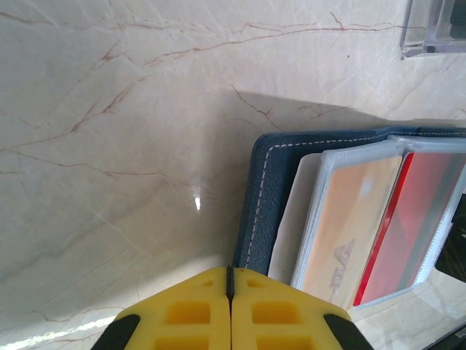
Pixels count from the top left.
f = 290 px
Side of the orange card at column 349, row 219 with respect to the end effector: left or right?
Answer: right
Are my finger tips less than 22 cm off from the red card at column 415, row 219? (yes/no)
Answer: Yes
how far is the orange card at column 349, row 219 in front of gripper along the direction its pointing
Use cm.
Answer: 2.2
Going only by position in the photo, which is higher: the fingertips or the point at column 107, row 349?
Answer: The fingertips
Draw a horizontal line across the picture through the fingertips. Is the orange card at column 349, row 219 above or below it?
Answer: Above
